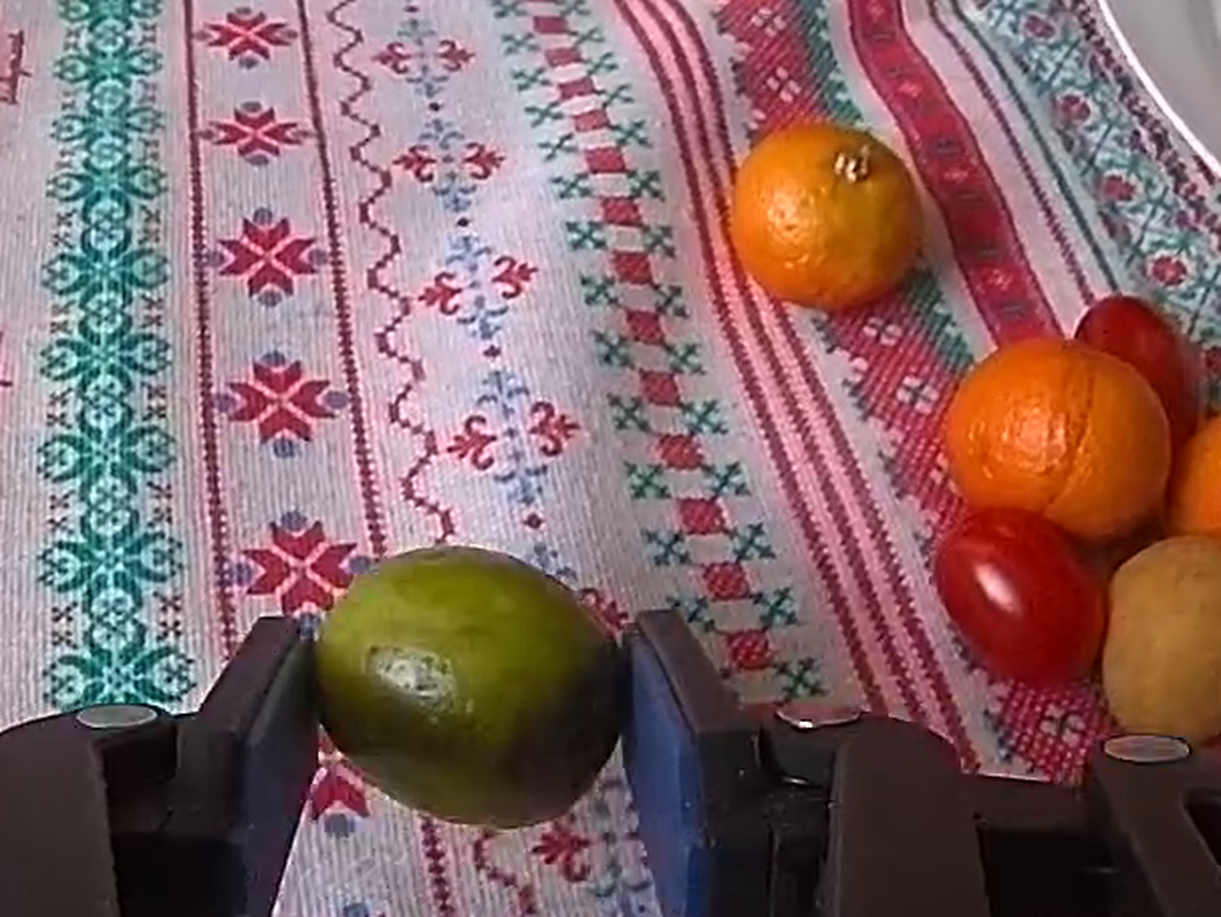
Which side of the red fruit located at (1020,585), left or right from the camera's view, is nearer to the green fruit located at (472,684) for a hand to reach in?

Left.

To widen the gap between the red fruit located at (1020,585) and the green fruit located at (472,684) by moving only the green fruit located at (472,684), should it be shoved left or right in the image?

Left.

